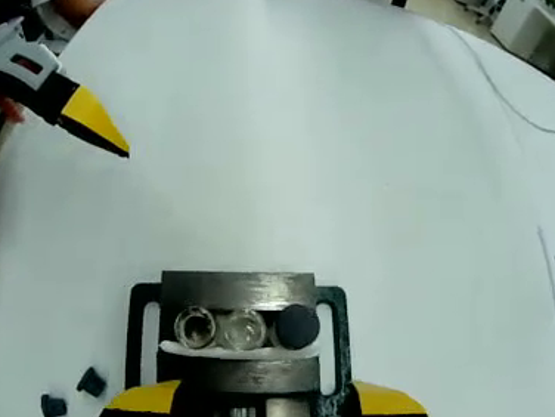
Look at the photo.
Guess how far the dark rubber stopper at [295, 329] is from the lens.
=> I'd say 4.8 in.
Pixel [145, 85]: less than 8 in from camera? Write 1 for yes and 0 for no.
=> 0
between pixel [334, 340] and pixel [310, 228] which is further from camera
=> Pixel [310, 228], I'd say.
So is pixel [248, 40] further from the camera than 20 in, would you say? Write 1 for yes and 0 for no.
=> 0
